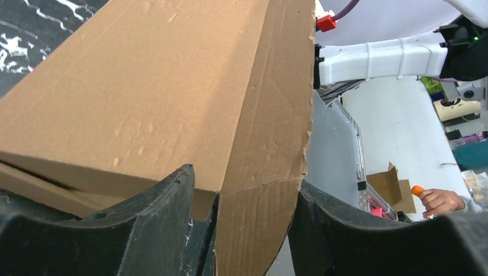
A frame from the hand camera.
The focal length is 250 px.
To be in line with the cardboard at (x=171, y=87), the fingertips should slide 5.4 cm left.
The along-axis distance from the fingertips to the cardboard at (x=171, y=87) works out to 8.5 cm.
